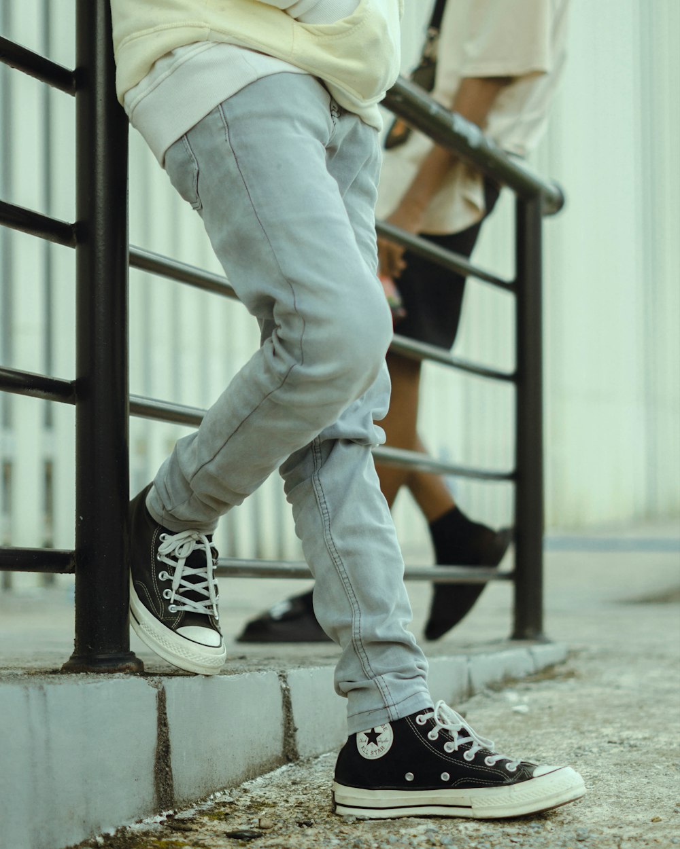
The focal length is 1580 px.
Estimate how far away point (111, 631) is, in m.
1.917
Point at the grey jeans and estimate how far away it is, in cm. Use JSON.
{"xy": [301, 369], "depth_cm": 180.2}
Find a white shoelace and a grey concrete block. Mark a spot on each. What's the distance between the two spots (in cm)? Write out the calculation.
White shoelace: pixel (462, 735), depth ≈ 189.9 cm
Grey concrete block: pixel (222, 729), depth ≈ 198.9 cm
Offset across the image ≈ 29.5 cm
Depth offset = 198.9 − 189.9 = 9.0 cm
Total distance = √(offset across the image² + depth offset²) = √(29.5² + 9.0²) = 30.8 cm
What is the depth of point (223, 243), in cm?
185.4
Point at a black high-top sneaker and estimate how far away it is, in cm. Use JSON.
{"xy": [442, 773], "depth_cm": 187.6}
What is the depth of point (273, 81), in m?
1.816
